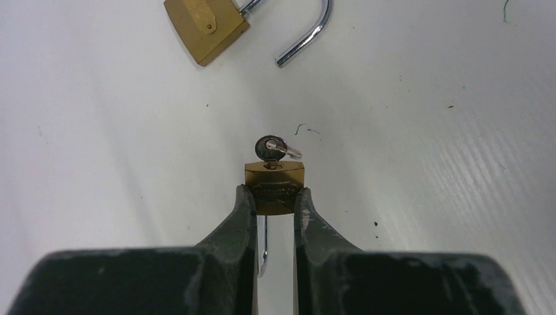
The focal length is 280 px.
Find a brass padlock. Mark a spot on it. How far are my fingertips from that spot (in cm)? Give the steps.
Where the fingertips would meet: pixel (278, 193), depth ~ 14.9 cm
Brass padlock: pixel (275, 176), depth ~ 13.9 cm
Forward = object depth - fingertip depth = 13.9 - 14.9 = -1.0 cm
Right of the fingertips ~ -0.2 cm
Down from the fingertips ~ -1.0 cm
Distance = sqrt(forward**2 + right**2 + down**2) = sqrt((-1.0)**2 + (-0.2)**2 + (-1.0)**2) = 1.4 cm
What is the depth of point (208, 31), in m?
0.22
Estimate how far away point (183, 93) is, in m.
0.24
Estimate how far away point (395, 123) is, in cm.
17.7
